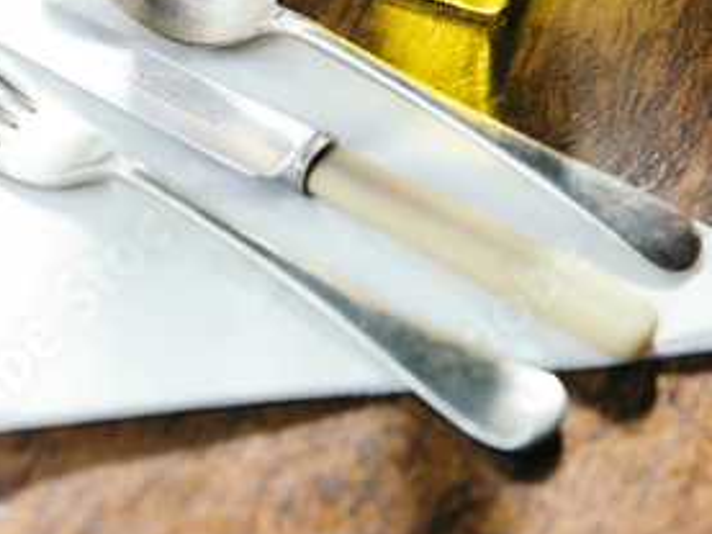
the surface at x=68, y=499 to the surface at x=574, y=527 straight line: 107mm
the knife handle at pixel x=489, y=255 to the knife at pixel x=335, y=175 straight line: 42mm
the surface at x=3, y=340 to the white cloth napkin at pixel x=163, y=273 straight line: 40mm
the fork handle at pixel x=391, y=337 to the spoon at pixel x=240, y=3 straight line: 119mm
